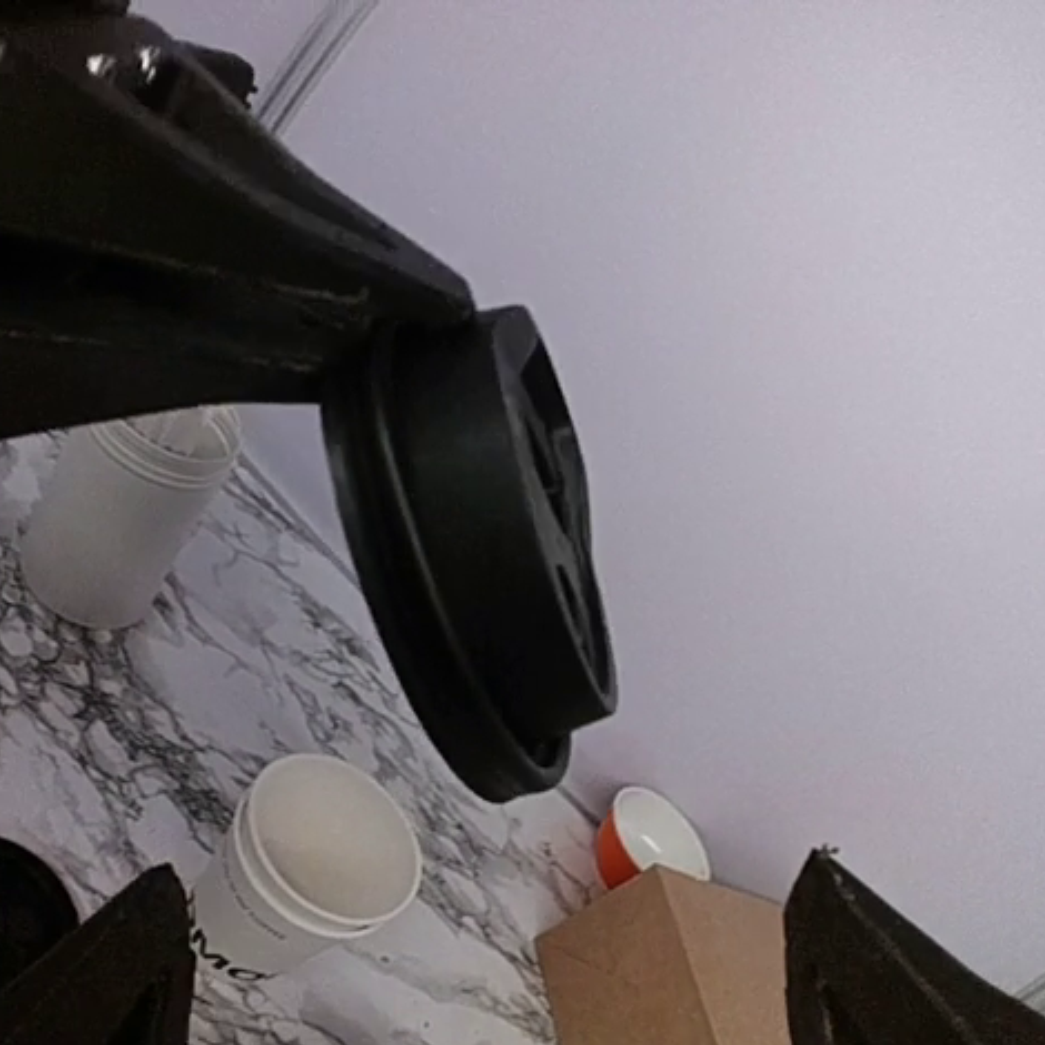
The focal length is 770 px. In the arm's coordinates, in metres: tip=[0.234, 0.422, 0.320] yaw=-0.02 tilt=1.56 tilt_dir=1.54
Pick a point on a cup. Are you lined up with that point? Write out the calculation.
Cup: at (314, 866)
Where the gripper would land if it went straight down: below the picture
Error right in the picture ≈ 0.062 m
Error up in the picture ≈ 0.164 m
Picture right, in the arm's axes = (cos(yaw), sin(yaw)) = (cos(-0.02), sin(-0.02)) = (1.000, -0.020)
Picture up, in the arm's axes = (-sin(yaw), cos(yaw)) = (0.020, 1.000)
Move = error right × picture right + error up × picture up = 0.062 × (1.000, -0.020) + 0.164 × (0.020, 1.000) = (0.065, 0.163) m
New position = tip + move = (0.234, 0.422) + (0.065, 0.163) = (0.299, 0.585) m
Distance to move = √(0.065² + 0.163²) = 0.175 m
Lined up (within 0.02 m)? 0.175 ≥ 0.02, so no
